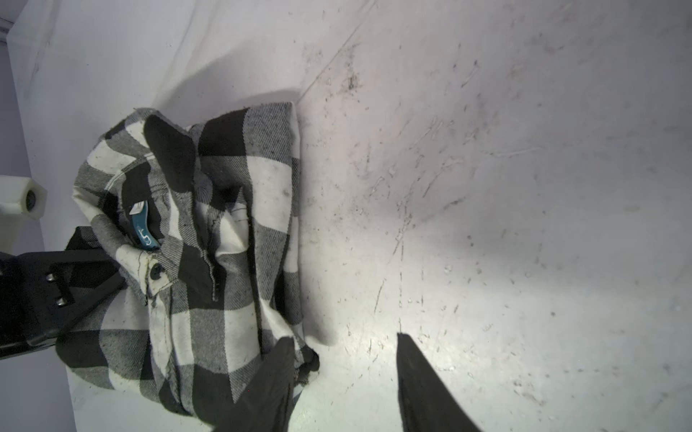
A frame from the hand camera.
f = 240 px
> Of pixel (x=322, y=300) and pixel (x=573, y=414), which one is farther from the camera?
Pixel (x=322, y=300).
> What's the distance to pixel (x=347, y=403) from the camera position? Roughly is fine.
17 centimetres.
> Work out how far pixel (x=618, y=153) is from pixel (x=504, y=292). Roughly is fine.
7 centimetres.
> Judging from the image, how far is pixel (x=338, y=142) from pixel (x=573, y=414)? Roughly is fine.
17 centimetres.
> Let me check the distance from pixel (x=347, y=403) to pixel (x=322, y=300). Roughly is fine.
7 centimetres.
